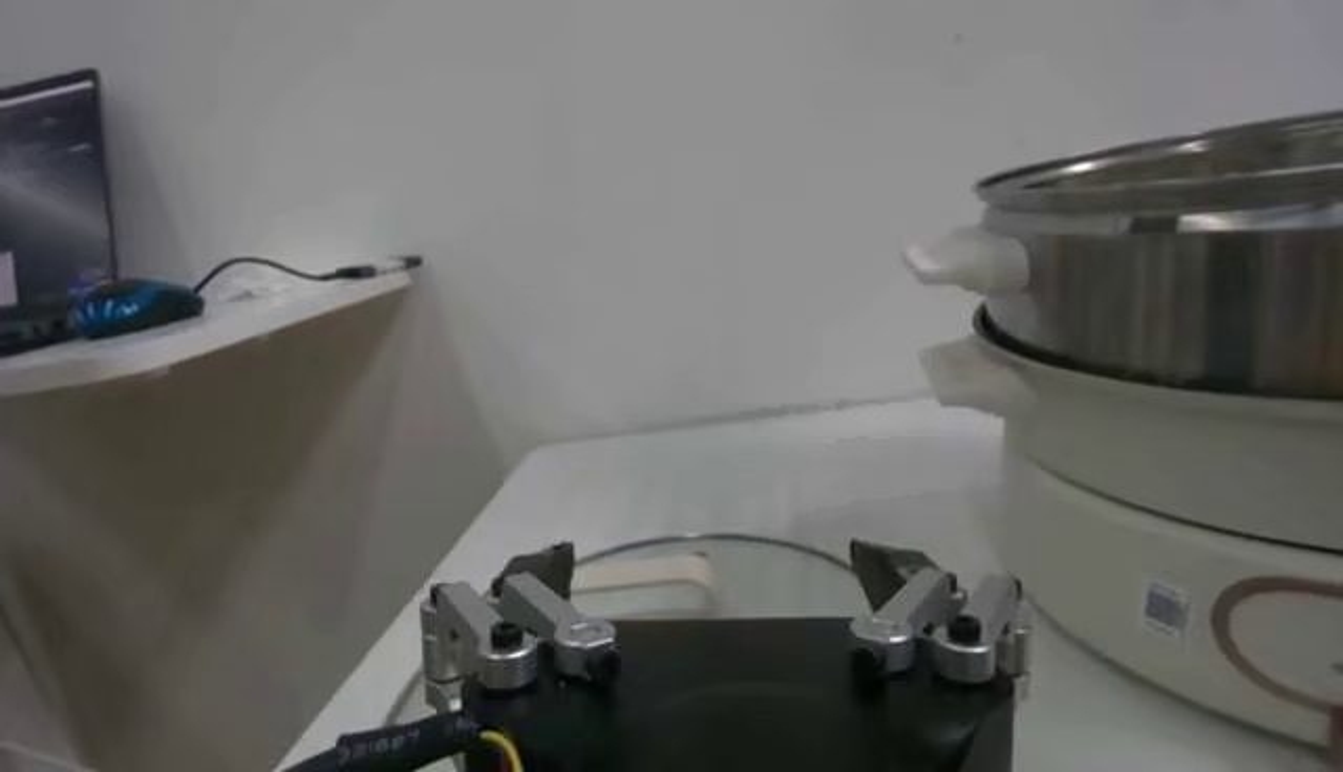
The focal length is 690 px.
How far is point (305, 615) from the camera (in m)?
0.872
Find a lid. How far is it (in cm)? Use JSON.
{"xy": [1209, 181], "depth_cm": 22.0}
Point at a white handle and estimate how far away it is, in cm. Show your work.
Location: (976, 261)
Endpoints: (905, 261), (1027, 261)
Size in the image = 1027 - 905 = 122 px
True size ≈ 5.4 cm
Distance from the camera = focal length * true size / size in the image = 690 * 5.4 / 122 = 30.5 cm
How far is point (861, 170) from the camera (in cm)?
63.6
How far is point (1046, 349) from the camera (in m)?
0.300
